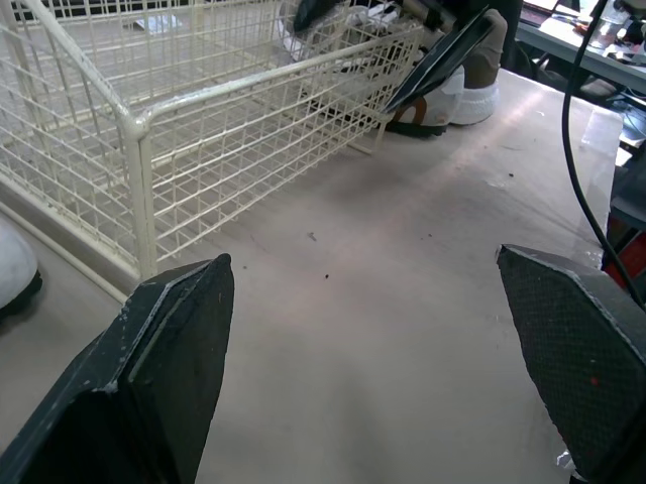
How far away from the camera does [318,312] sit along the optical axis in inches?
8.36

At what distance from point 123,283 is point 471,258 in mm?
217

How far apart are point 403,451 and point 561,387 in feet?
0.361

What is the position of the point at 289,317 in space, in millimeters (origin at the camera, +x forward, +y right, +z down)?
(206, -19, 39)

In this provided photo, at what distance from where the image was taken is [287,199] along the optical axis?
281 millimetres

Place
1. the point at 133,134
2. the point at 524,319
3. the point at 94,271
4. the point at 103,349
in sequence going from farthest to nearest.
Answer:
1. the point at 94,271
2. the point at 133,134
3. the point at 524,319
4. the point at 103,349

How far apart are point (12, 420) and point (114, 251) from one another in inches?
3.35

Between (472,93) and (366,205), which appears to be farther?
(472,93)

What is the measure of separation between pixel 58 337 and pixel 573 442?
19.0 centimetres

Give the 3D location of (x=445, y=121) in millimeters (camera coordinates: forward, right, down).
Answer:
(399, 120, -121)

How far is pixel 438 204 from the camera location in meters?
0.320

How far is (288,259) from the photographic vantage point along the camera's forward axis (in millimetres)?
237

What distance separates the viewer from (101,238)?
0.676ft

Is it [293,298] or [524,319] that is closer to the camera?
[524,319]

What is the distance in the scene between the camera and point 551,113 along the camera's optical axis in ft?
1.783

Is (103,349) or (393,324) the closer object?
(103,349)

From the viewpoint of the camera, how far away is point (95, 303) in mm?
187

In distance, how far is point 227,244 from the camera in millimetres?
235

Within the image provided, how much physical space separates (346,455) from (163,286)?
12.3 centimetres

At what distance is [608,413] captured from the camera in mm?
63

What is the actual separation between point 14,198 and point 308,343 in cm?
18.7

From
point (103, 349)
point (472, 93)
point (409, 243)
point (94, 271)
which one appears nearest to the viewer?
point (103, 349)

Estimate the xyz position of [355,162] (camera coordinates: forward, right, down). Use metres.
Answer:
(0.340, 0.025, -0.068)
